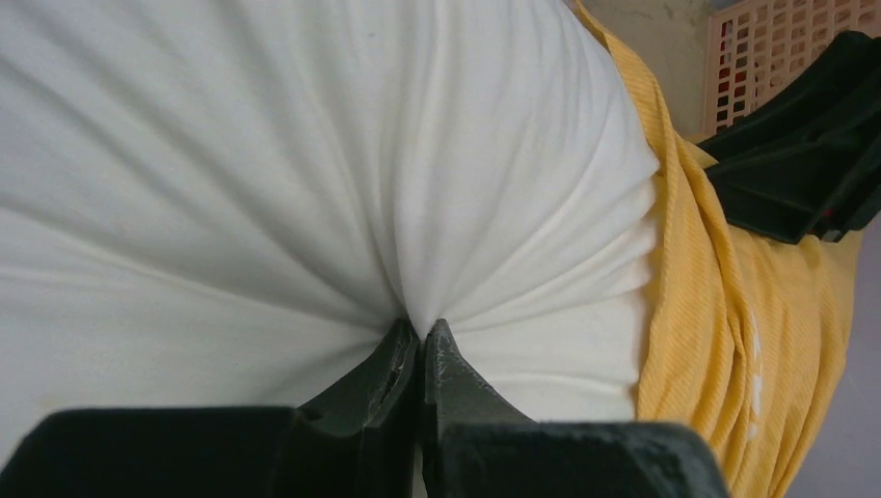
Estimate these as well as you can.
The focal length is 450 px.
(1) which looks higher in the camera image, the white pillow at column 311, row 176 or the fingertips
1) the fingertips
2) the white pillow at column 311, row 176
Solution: 2
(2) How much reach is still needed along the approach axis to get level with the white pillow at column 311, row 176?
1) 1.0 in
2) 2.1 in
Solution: 1
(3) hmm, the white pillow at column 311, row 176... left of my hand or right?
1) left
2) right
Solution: 1
